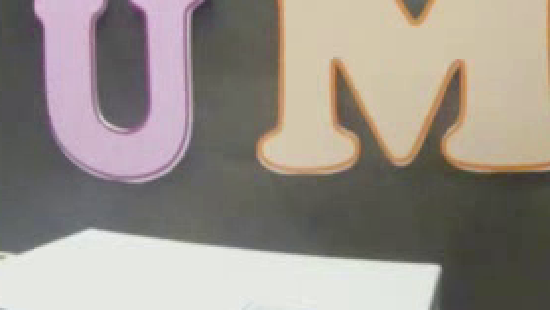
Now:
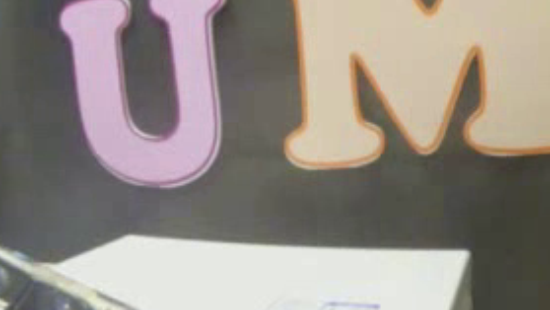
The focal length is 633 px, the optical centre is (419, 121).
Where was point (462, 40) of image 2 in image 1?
[446, 52]
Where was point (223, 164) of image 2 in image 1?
[192, 163]
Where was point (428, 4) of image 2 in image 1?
[415, 14]
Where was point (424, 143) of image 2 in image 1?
[400, 154]
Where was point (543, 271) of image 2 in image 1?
[509, 290]
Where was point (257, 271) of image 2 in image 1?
[224, 275]
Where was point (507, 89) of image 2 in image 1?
[487, 105]
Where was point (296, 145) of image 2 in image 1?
[269, 147]
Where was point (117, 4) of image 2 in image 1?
out of view
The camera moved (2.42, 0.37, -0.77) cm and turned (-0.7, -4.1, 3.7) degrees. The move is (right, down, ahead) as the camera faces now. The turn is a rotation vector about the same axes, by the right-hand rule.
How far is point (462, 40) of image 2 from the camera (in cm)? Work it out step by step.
Same point in image 1: (446, 52)
Lens distortion: too large to triangulate
Estimated depth ≈ 70.1 cm
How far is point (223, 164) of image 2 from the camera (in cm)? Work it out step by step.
Same point in image 1: (192, 163)
Lens distortion: too large to triangulate
Estimated depth ≈ 78.7 cm
